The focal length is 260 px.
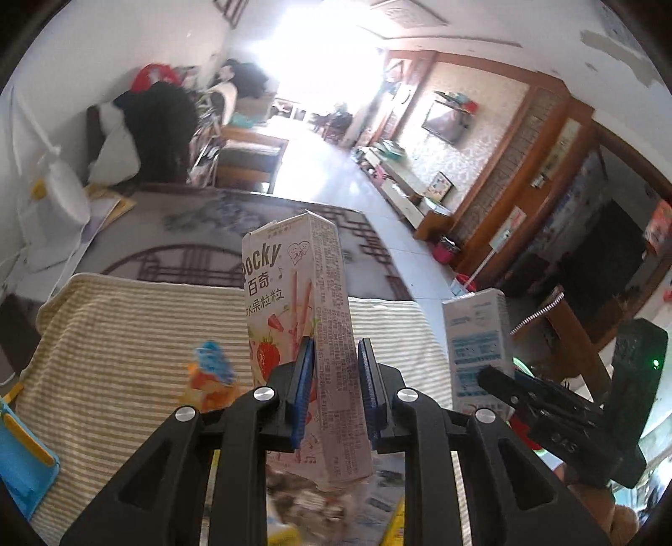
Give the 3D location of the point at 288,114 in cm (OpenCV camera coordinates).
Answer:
(-100.1, -353.4, 451.8)

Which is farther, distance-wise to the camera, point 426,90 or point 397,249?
point 426,90

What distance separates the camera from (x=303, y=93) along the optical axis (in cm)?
403.1

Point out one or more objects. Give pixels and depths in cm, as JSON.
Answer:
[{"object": "striped cloth", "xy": [125, 336], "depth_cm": 26.1}]

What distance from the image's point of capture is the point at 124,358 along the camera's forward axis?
0.241m

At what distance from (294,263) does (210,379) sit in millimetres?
185

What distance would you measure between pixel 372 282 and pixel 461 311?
0.363 metres

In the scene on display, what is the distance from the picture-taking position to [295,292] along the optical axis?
12.2 cm

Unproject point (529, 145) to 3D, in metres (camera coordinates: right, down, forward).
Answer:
(1.753, -1.244, 1.596)

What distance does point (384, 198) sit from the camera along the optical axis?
3.137 metres

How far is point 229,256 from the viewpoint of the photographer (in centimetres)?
44.8

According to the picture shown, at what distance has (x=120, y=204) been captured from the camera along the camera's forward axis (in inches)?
16.04

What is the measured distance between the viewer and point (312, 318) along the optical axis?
110 millimetres

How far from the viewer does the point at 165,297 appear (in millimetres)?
331

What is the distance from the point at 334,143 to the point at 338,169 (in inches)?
60.27

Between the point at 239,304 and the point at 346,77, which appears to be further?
the point at 346,77

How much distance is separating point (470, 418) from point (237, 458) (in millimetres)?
69
